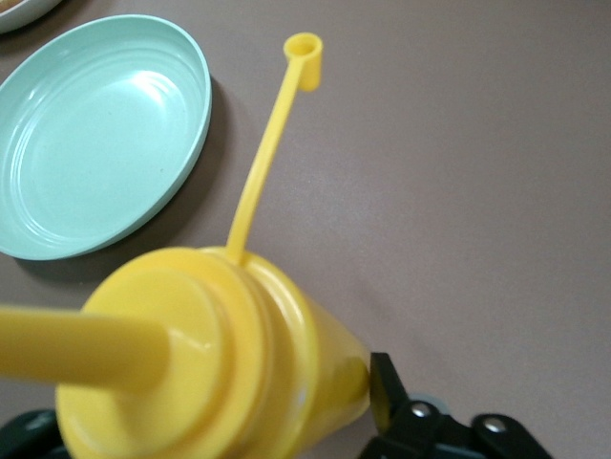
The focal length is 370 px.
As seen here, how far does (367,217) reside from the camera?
8.55 inches

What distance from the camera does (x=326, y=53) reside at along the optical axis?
0.266 meters

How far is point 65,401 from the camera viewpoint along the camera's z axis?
63 millimetres

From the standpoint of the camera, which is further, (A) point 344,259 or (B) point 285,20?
(B) point 285,20

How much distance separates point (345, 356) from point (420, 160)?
14.6 centimetres

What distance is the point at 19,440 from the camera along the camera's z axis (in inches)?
3.67

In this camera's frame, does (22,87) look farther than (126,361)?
Yes

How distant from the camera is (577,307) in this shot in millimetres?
178

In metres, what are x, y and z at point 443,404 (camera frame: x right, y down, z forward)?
(0.065, 0.083, 0.177)

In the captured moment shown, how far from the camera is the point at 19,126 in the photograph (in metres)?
0.300

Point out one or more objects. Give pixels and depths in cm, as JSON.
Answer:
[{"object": "bottle", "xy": [210, 363], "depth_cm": 5.8}, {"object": "mint plate", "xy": [96, 143], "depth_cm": 28.0}]

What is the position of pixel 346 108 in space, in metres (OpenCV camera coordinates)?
(0.026, -0.082, 0.246)

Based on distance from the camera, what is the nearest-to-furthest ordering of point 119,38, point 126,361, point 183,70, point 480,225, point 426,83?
point 126,361
point 480,225
point 426,83
point 183,70
point 119,38

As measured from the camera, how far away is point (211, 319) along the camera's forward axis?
0.201ft

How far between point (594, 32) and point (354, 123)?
155 mm

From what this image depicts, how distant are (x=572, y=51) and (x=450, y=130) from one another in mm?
90

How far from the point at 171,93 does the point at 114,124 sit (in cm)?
5.1

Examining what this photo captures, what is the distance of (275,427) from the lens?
6.7 cm
